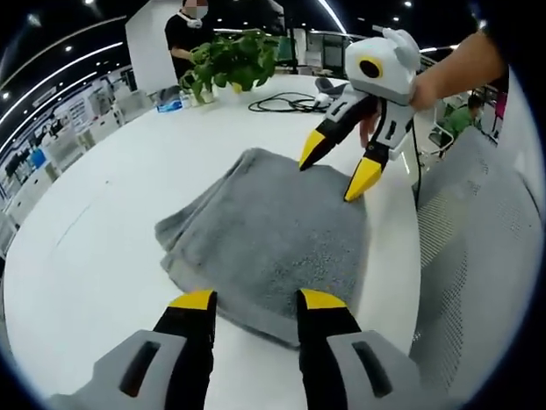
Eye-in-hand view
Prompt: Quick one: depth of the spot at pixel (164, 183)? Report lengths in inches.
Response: Approximately 11.4 inches

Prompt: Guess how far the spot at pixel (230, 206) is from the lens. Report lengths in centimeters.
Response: Approximately 18.1 centimeters

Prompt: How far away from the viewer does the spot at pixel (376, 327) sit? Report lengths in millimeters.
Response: Approximately 125 millimeters

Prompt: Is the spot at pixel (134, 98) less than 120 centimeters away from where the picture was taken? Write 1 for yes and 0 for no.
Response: 0

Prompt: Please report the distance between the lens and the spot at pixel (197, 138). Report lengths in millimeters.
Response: Approximately 416 millimeters

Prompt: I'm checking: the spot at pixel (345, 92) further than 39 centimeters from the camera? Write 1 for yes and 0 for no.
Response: 0

